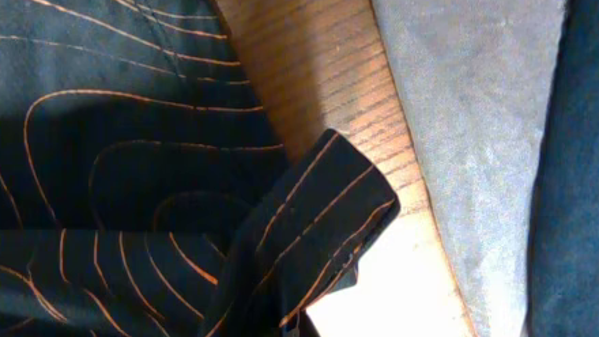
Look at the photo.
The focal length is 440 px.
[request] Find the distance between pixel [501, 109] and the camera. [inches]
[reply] Close to 5.8in.
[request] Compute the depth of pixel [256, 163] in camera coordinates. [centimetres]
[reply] Looks like 15.5cm.
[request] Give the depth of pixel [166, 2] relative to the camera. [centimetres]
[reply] Pixel [166, 2] sits about 12.9cm away.
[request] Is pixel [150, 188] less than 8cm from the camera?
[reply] no
